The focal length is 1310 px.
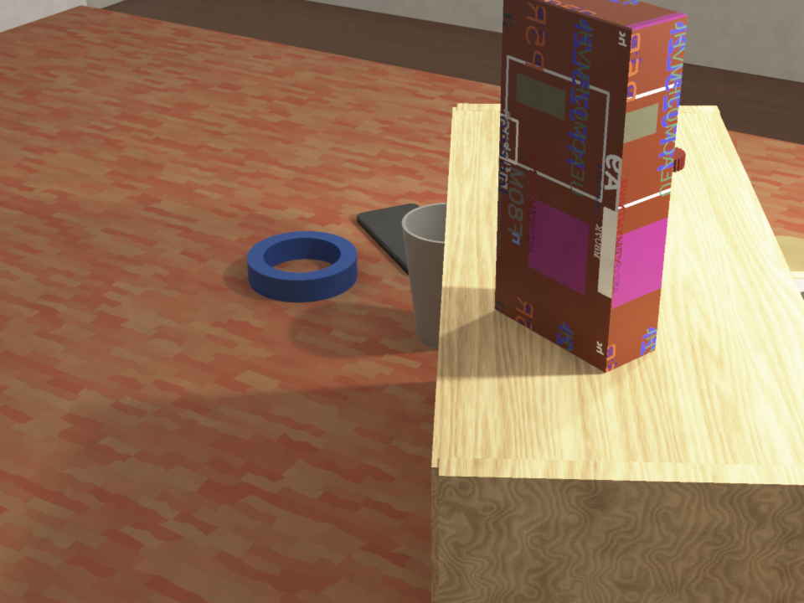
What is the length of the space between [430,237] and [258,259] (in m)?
0.19

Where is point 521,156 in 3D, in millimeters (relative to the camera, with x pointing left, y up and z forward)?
(-60, 73, 654)

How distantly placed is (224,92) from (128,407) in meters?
0.77

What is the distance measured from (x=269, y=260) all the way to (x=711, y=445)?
75.8 centimetres

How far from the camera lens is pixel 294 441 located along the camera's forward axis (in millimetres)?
1037

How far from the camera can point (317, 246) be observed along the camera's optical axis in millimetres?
1310

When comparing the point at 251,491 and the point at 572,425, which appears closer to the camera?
the point at 572,425

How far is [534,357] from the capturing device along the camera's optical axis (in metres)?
0.67

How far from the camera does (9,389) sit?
3.640ft

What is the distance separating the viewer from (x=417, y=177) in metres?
1.50

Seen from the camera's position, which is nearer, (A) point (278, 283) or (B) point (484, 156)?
(B) point (484, 156)

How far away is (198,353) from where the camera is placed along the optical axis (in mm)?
1159

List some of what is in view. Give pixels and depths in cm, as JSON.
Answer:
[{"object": "box", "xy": [587, 171], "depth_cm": 61.8}]

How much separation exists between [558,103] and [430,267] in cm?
50.2

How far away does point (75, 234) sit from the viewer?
1.38 meters

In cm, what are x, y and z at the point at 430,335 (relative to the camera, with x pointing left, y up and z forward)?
(-2.6, -3.0, 115.7)

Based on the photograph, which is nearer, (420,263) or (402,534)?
(402,534)

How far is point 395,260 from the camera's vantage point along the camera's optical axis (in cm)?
130.7
